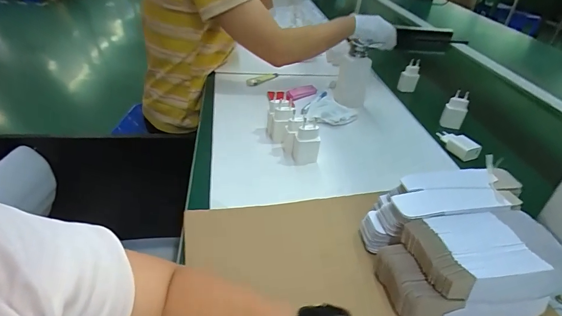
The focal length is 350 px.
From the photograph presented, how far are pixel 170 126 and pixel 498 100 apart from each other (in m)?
1.39

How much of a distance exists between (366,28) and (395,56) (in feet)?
1.77

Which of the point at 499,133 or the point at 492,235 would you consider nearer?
the point at 492,235

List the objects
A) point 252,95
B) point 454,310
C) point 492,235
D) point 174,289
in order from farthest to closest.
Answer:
point 252,95
point 492,235
point 454,310
point 174,289

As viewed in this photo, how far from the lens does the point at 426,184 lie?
426 mm

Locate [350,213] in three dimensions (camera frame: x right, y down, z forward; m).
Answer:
(0.093, 0.074, 0.465)

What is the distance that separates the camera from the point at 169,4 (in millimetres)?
730

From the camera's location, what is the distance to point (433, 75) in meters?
1.41

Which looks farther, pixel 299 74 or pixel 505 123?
pixel 505 123

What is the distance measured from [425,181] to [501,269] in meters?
0.13

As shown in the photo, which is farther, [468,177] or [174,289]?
[468,177]

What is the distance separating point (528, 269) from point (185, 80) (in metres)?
0.72

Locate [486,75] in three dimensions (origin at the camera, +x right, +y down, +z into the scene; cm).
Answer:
(85.4, -34.2, 143.3)

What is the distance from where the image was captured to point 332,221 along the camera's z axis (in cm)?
46.7

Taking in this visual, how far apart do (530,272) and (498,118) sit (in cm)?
147.8

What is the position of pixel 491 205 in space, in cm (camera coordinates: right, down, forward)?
(24.4, 5.5, 40.0)

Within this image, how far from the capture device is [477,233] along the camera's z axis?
0.37 m

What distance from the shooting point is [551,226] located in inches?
15.14

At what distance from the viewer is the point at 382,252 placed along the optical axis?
384mm

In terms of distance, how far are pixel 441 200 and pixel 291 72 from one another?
1.828 feet

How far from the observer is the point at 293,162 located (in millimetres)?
559

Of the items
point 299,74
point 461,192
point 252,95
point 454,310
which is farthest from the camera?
point 299,74

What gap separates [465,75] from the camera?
56.00 inches
